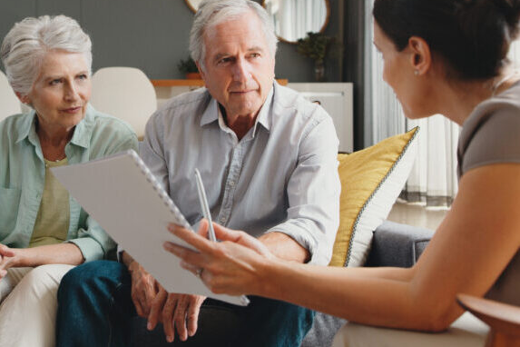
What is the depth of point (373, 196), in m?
1.611
